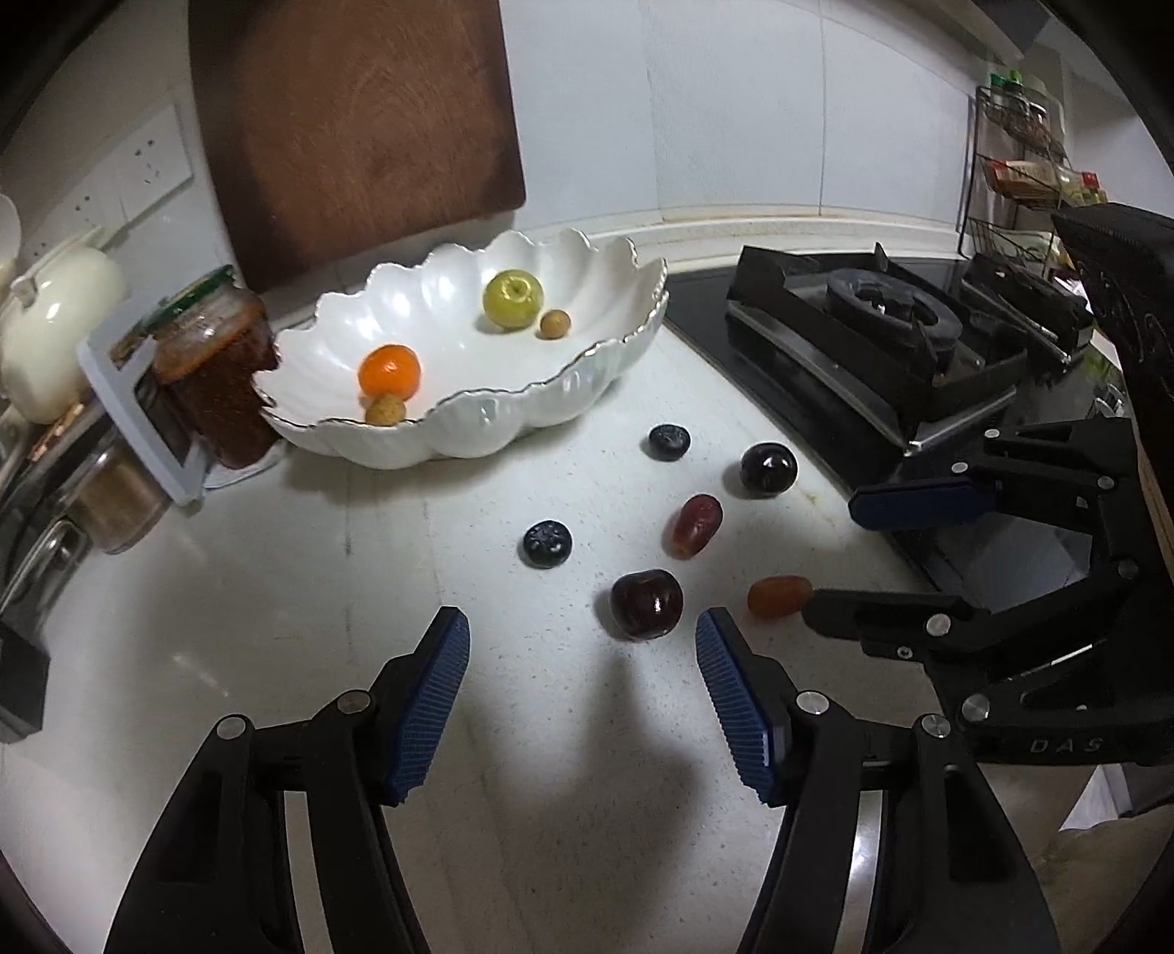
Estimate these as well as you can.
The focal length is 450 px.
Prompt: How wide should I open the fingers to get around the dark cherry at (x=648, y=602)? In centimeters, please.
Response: About 2.8 cm

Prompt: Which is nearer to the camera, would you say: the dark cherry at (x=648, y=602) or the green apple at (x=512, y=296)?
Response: The dark cherry

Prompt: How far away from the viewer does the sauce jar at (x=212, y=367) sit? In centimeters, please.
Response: About 21.8 cm

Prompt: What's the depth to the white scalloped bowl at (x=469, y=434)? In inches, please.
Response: About 7.7 in

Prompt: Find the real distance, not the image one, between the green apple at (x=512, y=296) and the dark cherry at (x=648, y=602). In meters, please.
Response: About 0.254 m

